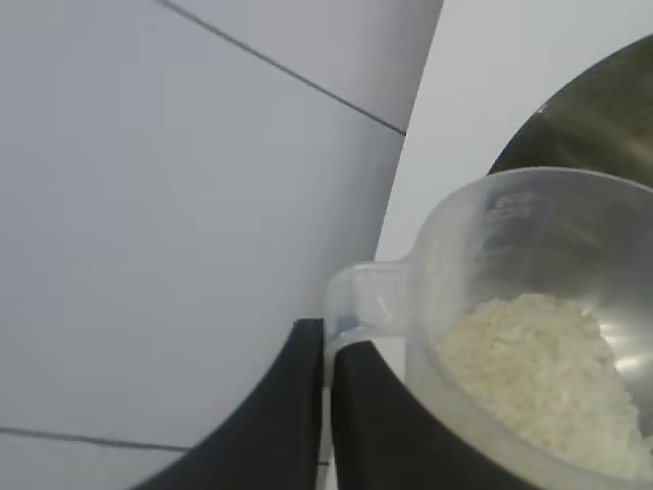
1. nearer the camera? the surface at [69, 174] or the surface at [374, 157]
surface at [69, 174]
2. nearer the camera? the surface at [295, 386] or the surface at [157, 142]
surface at [295, 386]
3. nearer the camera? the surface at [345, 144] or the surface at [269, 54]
surface at [269, 54]
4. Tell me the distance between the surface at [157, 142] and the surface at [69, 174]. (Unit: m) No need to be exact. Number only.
0.08
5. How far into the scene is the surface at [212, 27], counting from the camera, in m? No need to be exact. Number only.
0.47
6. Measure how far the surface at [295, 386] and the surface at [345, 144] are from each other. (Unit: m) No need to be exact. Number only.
0.52
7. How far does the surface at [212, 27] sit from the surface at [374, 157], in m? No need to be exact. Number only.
0.24
